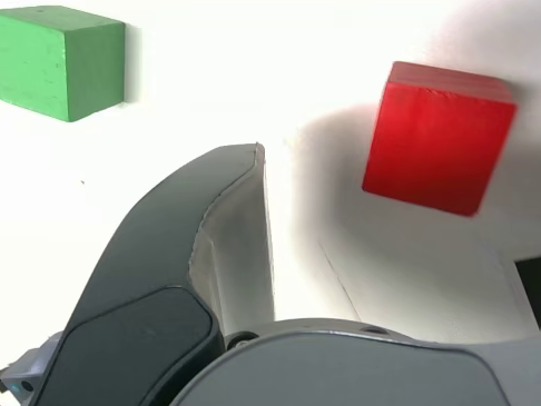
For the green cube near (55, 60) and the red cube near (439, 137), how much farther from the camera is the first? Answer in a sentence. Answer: The depth of the green cube near (55, 60) minus the depth of the red cube near (439, 137) comes out to 0.034 m.
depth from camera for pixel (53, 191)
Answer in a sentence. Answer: The camera is separated from pixel (53, 191) by 0.266 m.
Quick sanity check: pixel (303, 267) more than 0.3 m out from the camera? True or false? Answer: false
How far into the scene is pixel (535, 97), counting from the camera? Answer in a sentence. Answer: In this image, the depth of pixel (535, 97) is roughly 0.162 m.
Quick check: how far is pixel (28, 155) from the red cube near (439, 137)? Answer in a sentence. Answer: Going straight from pixel (28, 155) to the red cube near (439, 137) covers 0.234 m.
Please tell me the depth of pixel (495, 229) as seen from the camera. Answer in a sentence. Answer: The camera is separated from pixel (495, 229) by 0.190 m.
